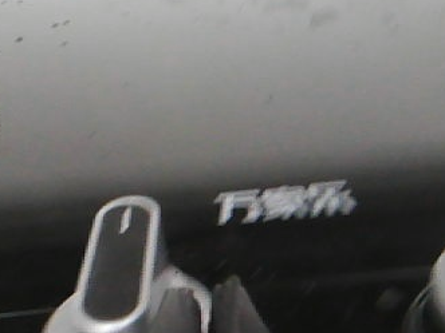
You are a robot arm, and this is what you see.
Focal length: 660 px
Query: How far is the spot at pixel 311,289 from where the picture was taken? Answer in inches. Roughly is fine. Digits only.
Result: 8
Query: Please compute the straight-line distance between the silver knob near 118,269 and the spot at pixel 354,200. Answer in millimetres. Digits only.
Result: 112
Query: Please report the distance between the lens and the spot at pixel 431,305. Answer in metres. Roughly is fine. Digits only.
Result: 0.19
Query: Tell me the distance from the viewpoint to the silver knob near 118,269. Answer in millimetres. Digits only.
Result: 147
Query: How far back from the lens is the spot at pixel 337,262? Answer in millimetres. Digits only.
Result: 207
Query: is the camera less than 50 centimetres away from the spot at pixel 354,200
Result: yes
